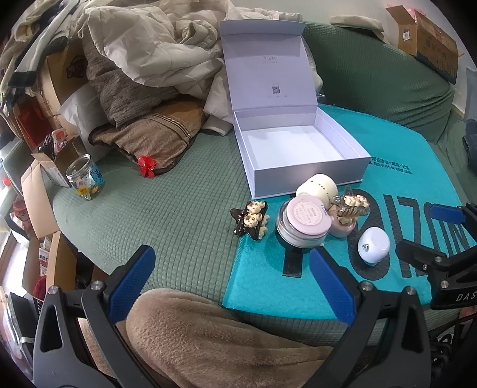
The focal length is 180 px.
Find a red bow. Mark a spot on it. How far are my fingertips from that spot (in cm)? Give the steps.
Where the fingertips would meet: pixel (232, 239), depth ~ 13.1 cm
Red bow: pixel (147, 165), depth ~ 33.4 cm
Forward = object depth - fingertip depth = 33.4 - 13.1 = 20.3 cm
Right of the fingertips ~ -17.0 cm
Down from the fingertips ~ -8.7 cm
Distance = sqrt(forward**2 + right**2 + down**2) = sqrt(20.3**2 + (-17.0)**2 + (-8.7)**2) = 27.9 cm
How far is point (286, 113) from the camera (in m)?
0.397
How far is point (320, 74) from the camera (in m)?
0.496
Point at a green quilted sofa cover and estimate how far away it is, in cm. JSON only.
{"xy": [167, 209], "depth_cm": 29.2}
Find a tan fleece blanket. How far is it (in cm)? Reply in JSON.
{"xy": [209, 336], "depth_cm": 13.7}
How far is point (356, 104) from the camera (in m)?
0.517
